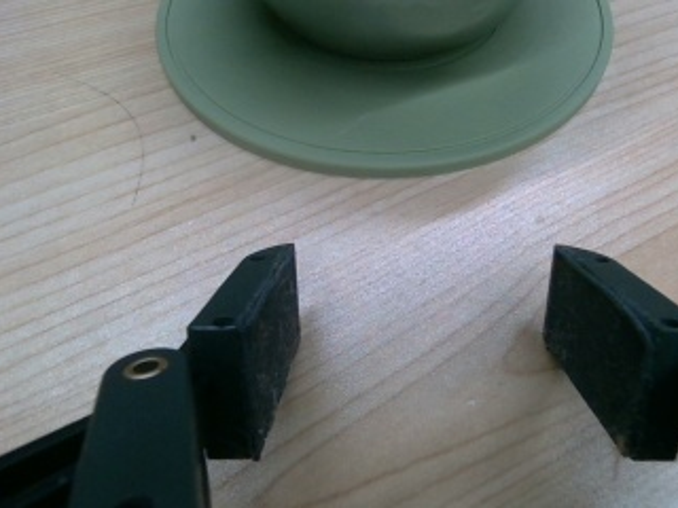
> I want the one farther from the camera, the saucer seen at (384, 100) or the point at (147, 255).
saucer seen at (384, 100)
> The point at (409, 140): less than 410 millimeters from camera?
yes
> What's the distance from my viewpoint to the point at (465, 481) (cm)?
11.6
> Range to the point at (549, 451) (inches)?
4.8
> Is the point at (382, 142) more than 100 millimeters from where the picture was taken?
yes
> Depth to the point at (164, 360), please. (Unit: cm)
6.9
